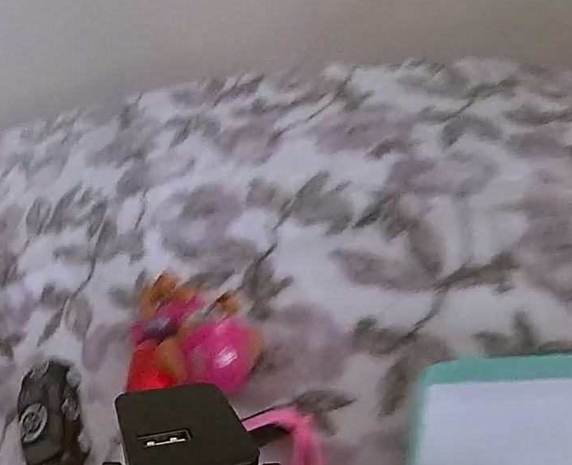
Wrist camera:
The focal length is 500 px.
> how about the surface at <569, 80>, is it farther than 0.8 m from the camera
no
> Distance of the surface at <254, 245> from the lens? Measure in m.
0.283
> What's the camera's distance to the surface at <365, 9>? Measure in m.
0.420
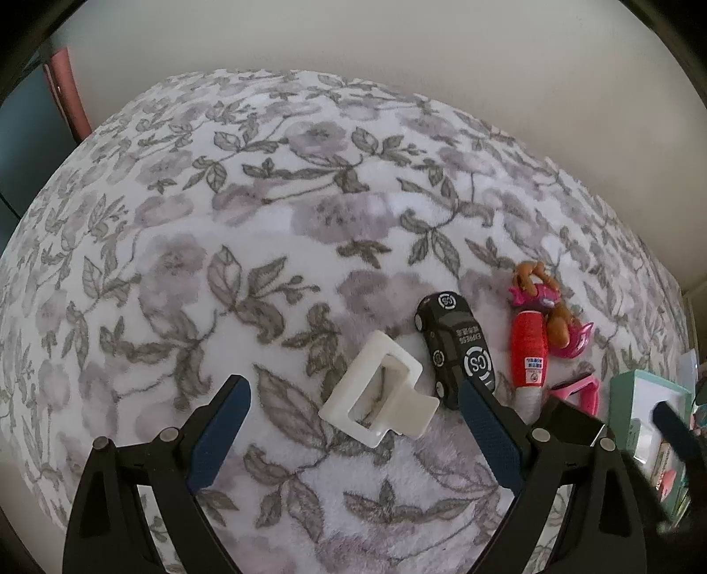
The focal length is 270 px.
> how about the surface at <233, 394>, is it farther than 0.14 m from the camera
no
> Distance of the surface at <308, 142> from the lens? Measure in m.
0.227
> What's the camera's distance to the surface at <149, 279>? Measure in m.
0.157
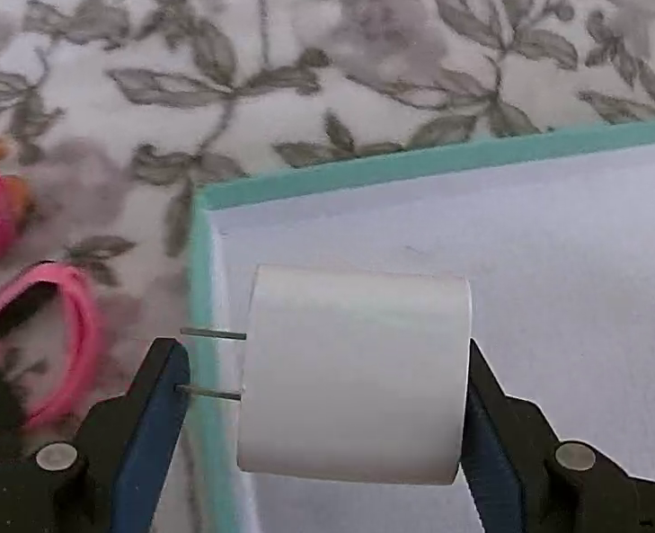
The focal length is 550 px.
> how about the surface at <388, 413>, is it farther than 0.13 m from the camera
no
> Distance of the surface at <367, 195> from the lens? Measure in m.
0.186
> What's the camera's distance to the surface at <427, 290>? Measure in m.
0.102
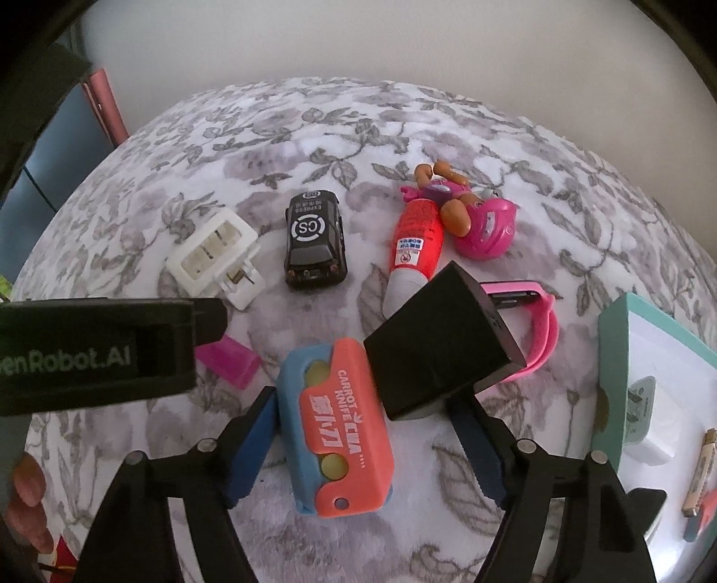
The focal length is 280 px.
> how about the surface at <446, 485>, is it farther than 0.047 m from the camera
yes
> Distance of the surface at <165, 402> from the lens? Measure in m.
0.117
> What's the camera's distance to the surface at <399, 282>? Measure in m.
0.128
